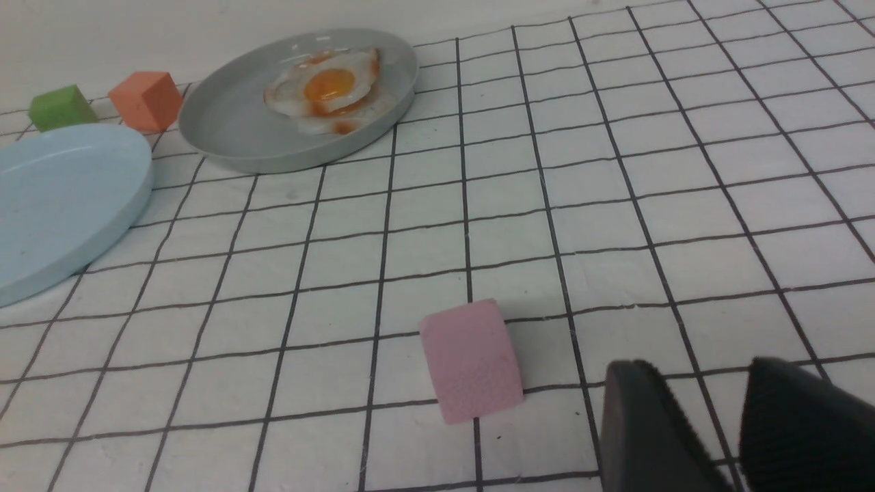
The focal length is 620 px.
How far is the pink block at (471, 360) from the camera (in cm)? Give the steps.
Physical span ≈ 4.7 cm
Opposite edges: (456, 308), (486, 413)
Span in pixels = √((486 − 456)² + (413 − 308)²) = 109 px
Depth = focal length × physical span / span in pixels = 620 × 4.7 / 109 = 26.7 cm
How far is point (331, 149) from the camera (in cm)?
42.2
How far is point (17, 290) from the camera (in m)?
0.369
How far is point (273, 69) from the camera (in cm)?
53.4
